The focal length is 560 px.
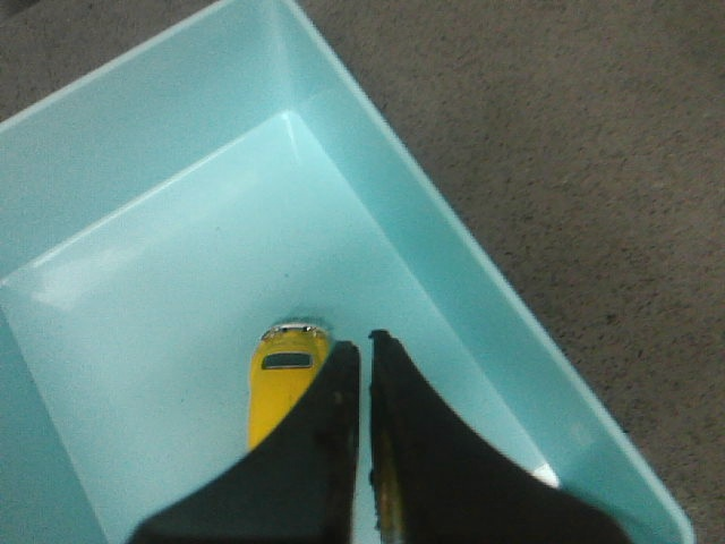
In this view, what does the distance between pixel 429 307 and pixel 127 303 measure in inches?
7.11

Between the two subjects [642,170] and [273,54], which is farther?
[642,170]

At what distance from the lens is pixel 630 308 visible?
1.103 feet

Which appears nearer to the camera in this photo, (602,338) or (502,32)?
(602,338)

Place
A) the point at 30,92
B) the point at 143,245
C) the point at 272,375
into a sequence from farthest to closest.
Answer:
1. the point at 30,92
2. the point at 143,245
3. the point at 272,375

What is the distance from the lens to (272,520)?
51mm

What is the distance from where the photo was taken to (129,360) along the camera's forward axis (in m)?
0.325

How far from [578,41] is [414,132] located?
5.38 inches

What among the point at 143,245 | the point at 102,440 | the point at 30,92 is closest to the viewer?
the point at 102,440

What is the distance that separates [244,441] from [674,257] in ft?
0.915

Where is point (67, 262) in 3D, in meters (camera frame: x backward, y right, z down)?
(-0.344, -0.181, 0.008)

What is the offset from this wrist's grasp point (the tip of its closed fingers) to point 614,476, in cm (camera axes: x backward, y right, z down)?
(-11.9, 10.5, 6.2)

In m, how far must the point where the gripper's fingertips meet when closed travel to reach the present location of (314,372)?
0.179

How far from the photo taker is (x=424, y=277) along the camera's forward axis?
0.320 m

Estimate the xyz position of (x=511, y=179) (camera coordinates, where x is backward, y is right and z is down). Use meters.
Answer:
(-0.365, 0.097, -0.046)

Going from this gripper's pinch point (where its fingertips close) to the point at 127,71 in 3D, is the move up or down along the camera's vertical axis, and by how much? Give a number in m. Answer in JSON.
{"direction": "up", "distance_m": 0.119}

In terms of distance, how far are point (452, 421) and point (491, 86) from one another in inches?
13.51

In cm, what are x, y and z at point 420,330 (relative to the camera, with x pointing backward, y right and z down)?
(-32.9, 3.4, 4.8)

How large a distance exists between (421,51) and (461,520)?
383mm

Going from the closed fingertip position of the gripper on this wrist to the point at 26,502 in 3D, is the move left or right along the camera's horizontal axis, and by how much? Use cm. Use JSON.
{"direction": "left", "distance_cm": 15.3}

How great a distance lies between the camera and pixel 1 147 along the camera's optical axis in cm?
26.7

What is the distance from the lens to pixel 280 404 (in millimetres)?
279

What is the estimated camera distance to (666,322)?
1.093 feet

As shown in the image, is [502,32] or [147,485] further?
[502,32]

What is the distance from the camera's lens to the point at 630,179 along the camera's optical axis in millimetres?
364

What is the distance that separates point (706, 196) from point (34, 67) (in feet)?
1.500

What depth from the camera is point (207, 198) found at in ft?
1.164
